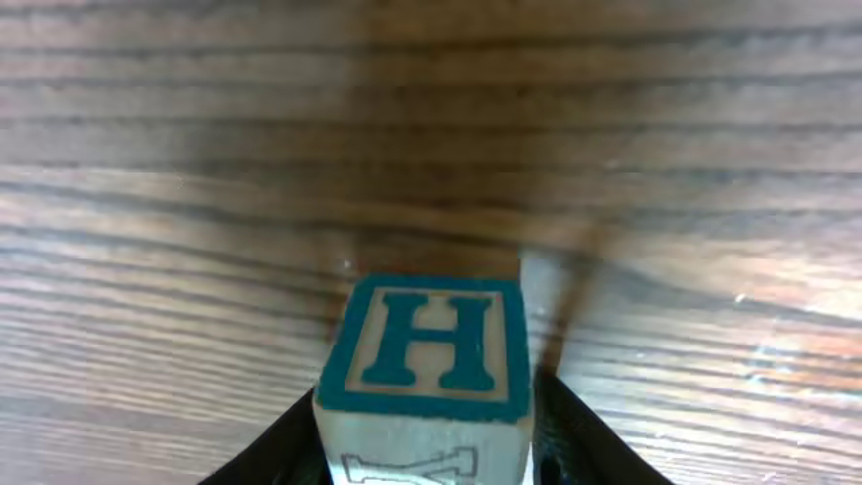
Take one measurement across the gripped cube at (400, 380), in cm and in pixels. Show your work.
Real size ≈ 2.9 cm
Edge pixels: (321, 380), (528, 380)
Size in pixels = 528 - 321 = 207 px
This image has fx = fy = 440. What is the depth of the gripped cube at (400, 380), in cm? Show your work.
Depth = focal length × real size / size in pixels = 440 × 2.9 / 207 = 6.2 cm
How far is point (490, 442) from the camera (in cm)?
5.8
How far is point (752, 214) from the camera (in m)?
0.067
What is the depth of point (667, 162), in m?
0.064
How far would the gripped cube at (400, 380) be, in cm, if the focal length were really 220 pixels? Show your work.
Depth = focal length × real size / size in pixels = 220 × 2.9 / 207 = 3.1 cm
